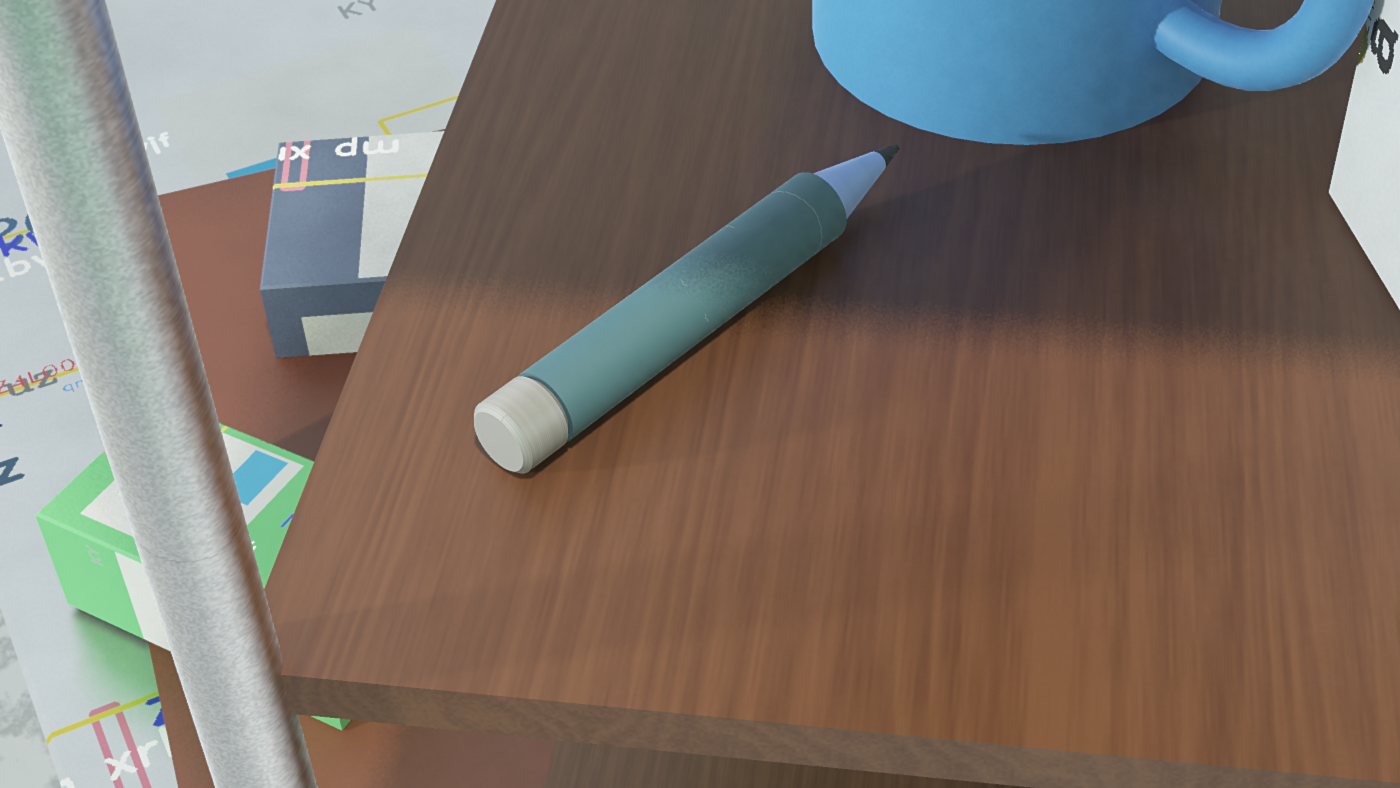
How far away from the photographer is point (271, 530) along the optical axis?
0.539 metres

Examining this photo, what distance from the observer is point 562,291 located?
339 mm

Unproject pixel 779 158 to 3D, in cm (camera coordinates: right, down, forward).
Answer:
(1.4, -4.1, 36.3)

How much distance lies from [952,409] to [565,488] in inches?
2.36

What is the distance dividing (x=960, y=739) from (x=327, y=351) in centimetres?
40.3

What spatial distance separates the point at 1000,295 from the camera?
0.335 meters

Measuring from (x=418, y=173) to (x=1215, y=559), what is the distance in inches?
16.24

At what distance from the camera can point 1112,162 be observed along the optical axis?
1.178 ft

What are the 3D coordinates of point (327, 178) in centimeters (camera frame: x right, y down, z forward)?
(-11.8, -6.8, 66.0)

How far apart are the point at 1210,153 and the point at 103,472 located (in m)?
0.322

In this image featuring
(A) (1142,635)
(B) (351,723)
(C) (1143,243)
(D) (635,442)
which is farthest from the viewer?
(B) (351,723)

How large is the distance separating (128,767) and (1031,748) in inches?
12.90

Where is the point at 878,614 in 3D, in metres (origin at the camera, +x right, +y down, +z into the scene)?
(0.025, 0.030, 0.287)

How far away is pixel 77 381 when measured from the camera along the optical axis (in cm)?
64.0

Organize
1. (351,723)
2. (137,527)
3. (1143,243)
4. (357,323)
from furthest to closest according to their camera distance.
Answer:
(357,323) → (351,723) → (1143,243) → (137,527)

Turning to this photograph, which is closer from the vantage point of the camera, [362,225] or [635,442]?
[635,442]

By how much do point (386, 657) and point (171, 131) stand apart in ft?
1.602

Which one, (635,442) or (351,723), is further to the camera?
(351,723)

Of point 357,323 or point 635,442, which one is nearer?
point 635,442

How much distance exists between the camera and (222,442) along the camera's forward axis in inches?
10.02

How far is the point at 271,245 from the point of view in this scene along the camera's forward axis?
0.636 metres

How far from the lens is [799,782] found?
51.0cm

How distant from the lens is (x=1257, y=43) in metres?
0.337
